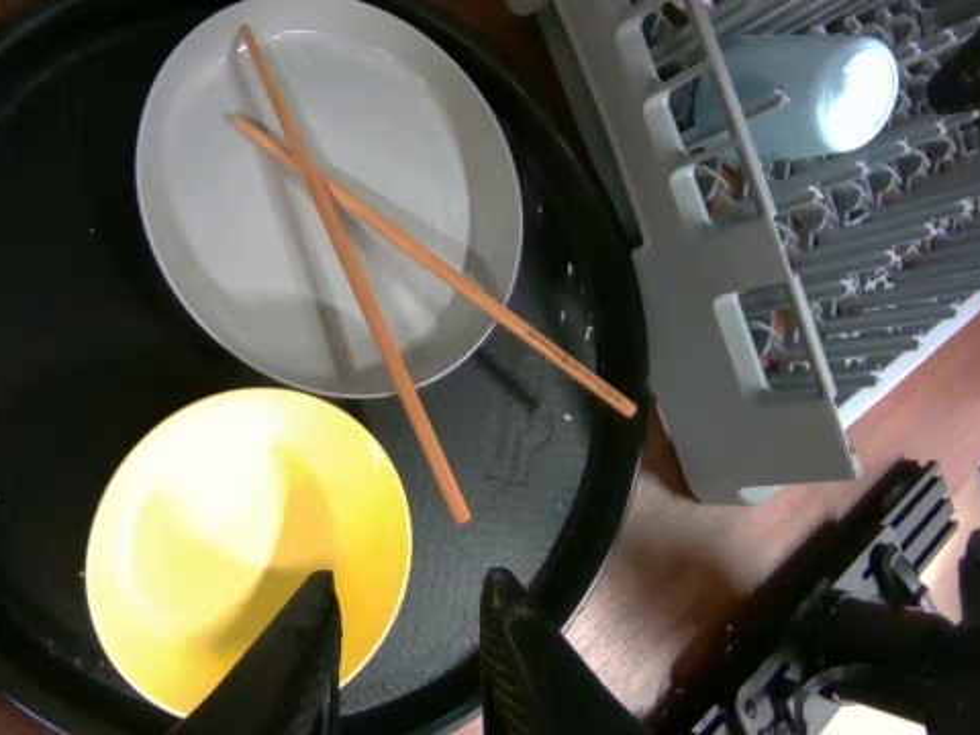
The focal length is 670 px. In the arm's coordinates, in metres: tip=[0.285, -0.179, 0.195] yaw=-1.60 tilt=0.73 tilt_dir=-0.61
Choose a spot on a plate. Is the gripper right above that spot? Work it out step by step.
Plate: at (254, 499)
Going straight down, the gripper lands at: (194, 507)
Error right in the image ≈ 0.025 m
Error up in the image ≈ 0.004 m
Image right, in the arm's axes = (cos(yaw), sin(yaw)) = (cos(-1.60), sin(-1.60)) = (-0.029, -1.000)
Image up, in the arm's axes = (-sin(yaw), cos(yaw)) = (1.000, -0.029)
Move = error right · image right + error up · image up = 0.025 · (-0.029, -1.000) + 0.004 · (1.000, -0.029) = (0.003, -0.025) m
Goal = tip + move = (0.285, -0.179) + (0.003, -0.025) = (0.288, -0.204) m
Length of the move = √(0.003² + (-0.025)²) = 0.025 m
Lined up (within 0.02 m)? 0.025 ≥ 0.02, so no
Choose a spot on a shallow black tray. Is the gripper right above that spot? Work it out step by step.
Shallow black tray: at (21, 348)
Going straight down, the gripper lands at: (194, 507)
Error right in the image ≈ -0.068 m
Error up in the image ≈ 0.061 m
Image right, in the arm's axes = (cos(yaw), sin(yaw)) = (cos(-1.60), sin(-1.60)) = (-0.029, -1.000)
Image up, in the arm's axes = (-sin(yaw), cos(yaw)) = (1.000, -0.029)
Move = error right · image right + error up · image up = -0.068 · (-0.029, -1.000) + 0.061 · (1.000, -0.029) = (0.063, 0.066) m
Goal = tip + move = (0.285, -0.179) + (0.063, 0.066) = (0.348, -0.113) m
Length of the move = √(0.063² + 0.066²) = 0.091 m
Lined up (within 0.02 m)? 0.091 ≥ 0.02, so no
